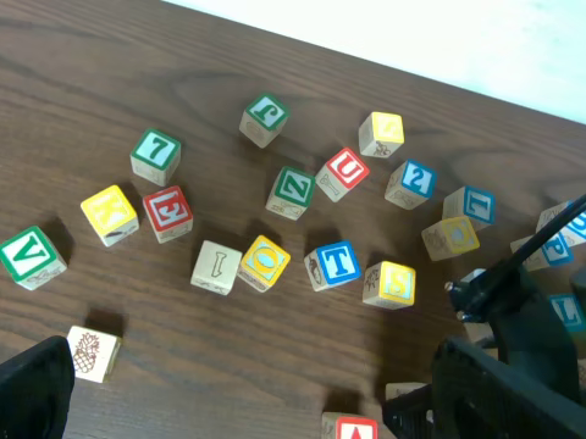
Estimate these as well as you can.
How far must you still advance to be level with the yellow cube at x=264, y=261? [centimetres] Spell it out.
eighteen centimetres
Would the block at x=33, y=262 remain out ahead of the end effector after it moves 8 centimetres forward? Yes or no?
yes
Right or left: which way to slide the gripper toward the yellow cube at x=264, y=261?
right
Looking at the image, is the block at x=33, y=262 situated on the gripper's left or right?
left
